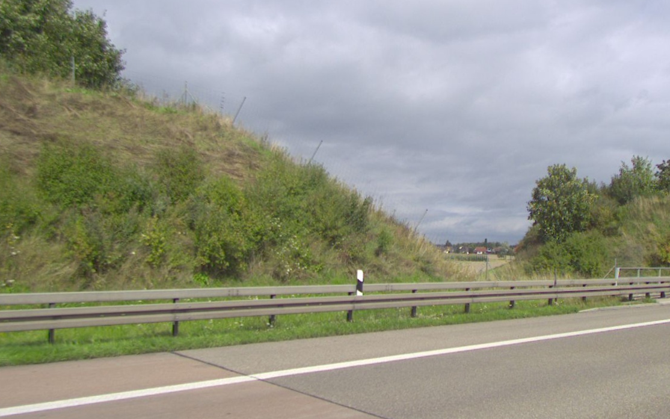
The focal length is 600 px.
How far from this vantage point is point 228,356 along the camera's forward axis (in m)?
9.26

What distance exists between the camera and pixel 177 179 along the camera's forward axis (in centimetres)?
1763

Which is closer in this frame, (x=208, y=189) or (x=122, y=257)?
(x=122, y=257)

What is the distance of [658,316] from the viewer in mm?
15844

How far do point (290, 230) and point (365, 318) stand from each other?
5793 millimetres

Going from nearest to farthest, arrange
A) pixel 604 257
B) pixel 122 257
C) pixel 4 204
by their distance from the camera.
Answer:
1. pixel 4 204
2. pixel 122 257
3. pixel 604 257

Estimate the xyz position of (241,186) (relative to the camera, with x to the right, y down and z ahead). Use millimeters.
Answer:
(-2757, -621, 18324)

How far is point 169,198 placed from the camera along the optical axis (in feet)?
58.1

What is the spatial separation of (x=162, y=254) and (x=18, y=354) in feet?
21.1

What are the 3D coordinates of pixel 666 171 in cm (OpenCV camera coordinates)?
(3667, -411, 6353)

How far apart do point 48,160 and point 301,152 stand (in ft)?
36.9

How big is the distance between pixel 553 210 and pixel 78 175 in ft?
146

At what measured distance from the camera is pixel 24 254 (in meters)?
13.7

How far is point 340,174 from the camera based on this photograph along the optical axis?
25.5m

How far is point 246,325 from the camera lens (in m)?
12.2

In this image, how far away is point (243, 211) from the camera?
1766cm

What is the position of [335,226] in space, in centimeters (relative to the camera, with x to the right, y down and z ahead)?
(3, 53, 1937)

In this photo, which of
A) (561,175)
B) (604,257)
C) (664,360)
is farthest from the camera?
(561,175)

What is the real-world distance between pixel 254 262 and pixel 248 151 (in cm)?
812

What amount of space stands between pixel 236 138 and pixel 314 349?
1609cm

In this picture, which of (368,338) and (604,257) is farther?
(604,257)

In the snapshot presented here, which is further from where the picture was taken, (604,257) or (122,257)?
(604,257)

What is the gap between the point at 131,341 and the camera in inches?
397
